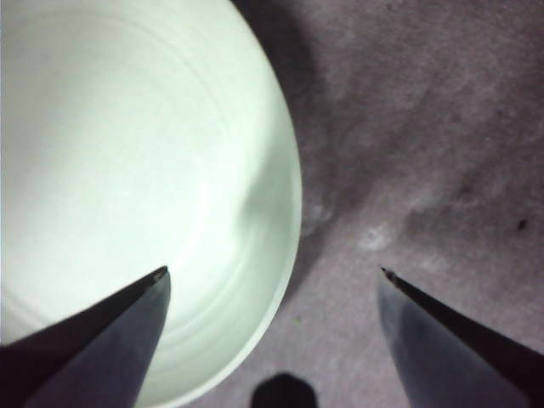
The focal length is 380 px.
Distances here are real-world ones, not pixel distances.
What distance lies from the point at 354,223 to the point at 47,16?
0.510 ft

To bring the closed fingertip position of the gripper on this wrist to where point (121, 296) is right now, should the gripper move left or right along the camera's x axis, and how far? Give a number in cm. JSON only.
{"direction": "left", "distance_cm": 4.2}

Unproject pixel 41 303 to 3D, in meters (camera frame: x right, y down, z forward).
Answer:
(-0.122, 0.051, 0.197)

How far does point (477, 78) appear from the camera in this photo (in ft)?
0.453

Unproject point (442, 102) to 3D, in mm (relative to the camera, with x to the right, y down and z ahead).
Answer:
(60, -37, 142)

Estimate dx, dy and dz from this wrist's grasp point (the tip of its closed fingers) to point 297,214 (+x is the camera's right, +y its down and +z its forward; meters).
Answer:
(0.007, -0.021, 0.010)

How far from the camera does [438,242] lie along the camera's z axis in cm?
15.3

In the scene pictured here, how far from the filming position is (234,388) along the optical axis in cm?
18.7

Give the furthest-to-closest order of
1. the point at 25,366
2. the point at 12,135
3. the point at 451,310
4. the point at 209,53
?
the point at 12,135
the point at 209,53
the point at 451,310
the point at 25,366

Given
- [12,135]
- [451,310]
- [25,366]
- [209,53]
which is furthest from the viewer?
[12,135]

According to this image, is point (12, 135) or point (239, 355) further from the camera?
point (12, 135)

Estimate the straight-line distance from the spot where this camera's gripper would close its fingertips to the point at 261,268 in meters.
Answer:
0.025

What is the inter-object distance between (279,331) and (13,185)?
0.144m

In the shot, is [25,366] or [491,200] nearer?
[25,366]

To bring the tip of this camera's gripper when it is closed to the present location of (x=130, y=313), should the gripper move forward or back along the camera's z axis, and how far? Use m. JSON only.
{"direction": "back", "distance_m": 0.035}

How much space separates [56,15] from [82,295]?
12.8cm

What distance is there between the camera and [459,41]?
0.449 feet

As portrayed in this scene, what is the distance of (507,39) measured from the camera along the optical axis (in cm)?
13.4

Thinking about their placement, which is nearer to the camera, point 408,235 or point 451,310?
point 451,310

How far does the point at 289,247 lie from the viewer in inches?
5.73

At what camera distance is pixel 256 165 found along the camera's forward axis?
159mm

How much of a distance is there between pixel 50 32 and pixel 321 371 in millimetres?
190

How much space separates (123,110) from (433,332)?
0.473ft

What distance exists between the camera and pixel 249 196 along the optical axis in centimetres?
16.3

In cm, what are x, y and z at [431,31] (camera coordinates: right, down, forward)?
(5.5, -6.1, 13.8)

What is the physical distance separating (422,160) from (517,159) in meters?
0.033

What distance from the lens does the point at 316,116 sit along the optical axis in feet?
0.498
